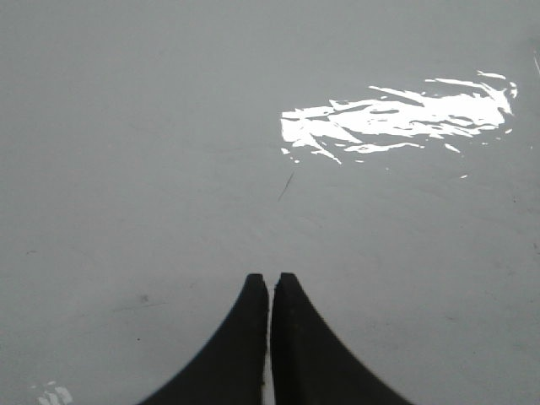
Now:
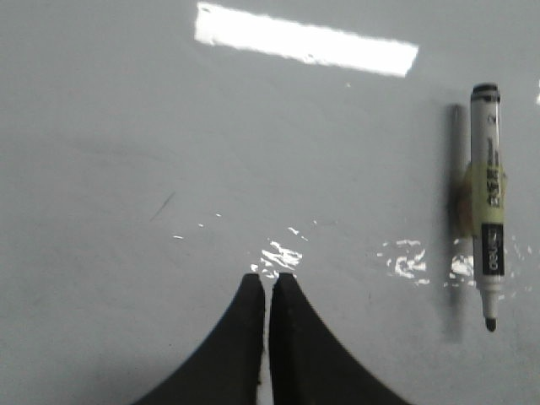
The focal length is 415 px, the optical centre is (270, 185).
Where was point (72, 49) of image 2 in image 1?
[192, 79]
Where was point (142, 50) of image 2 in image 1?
[244, 67]
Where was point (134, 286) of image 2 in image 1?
[275, 262]
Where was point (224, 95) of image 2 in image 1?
[320, 84]
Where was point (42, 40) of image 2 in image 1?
[169, 78]
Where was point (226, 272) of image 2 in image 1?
[360, 237]
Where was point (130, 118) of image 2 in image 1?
[244, 119]
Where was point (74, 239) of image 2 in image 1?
[216, 226]
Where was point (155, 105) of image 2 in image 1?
[263, 105]
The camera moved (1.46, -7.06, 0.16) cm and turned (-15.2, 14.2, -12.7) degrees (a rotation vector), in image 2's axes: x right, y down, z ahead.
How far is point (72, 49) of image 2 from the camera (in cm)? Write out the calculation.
Same point in image 1: (192, 79)
Lens distortion: small
With the camera's turn undone = (192, 79) rotated by (15.2, -14.2, 12.7) degrees = (106, -96)
Shift in y = -96 - 49 = -145 px
Pixels from centre = -96 - 185 = -281 px
Depth = (focal length * move down - pixels from centre * move ahead) / shift = (415 * (-7.06) - (-281) * 0.16) / (-145) = (-2929.9 - (-44.96)) / (-145) = -2884.94 / (-145) = 19.9 cm
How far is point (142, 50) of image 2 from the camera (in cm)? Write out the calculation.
Same point in image 1: (244, 67)
Lens distortion: small
With the camera's turn undone = (244, 67) rotated by (15.2, -14.2, 12.7) degrees = (172, -89)
Shift in y = -89 - 50 = -139 px
Pixels from centre = -89 - 185 = -274 px
Depth = (focal length * move down - pixels from centre * move ahead) / shift = (415 * (-7.06) - (-274) * 0.16) / (-139) = (-2929.9 - (-43.84)) / (-139) = -2886.06 / (-139) = 20.8 cm
